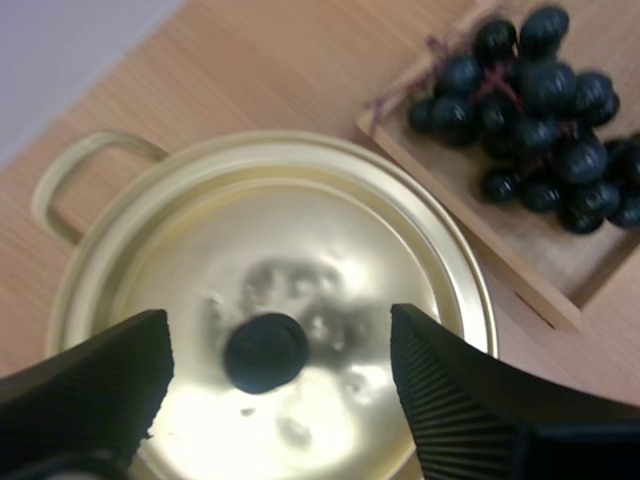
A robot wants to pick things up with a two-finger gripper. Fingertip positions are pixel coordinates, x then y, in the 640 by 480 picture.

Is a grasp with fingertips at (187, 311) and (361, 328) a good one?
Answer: Yes

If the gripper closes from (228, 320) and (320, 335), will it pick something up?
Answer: Yes

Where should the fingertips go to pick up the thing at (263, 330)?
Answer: [[211, 325], [330, 327]]

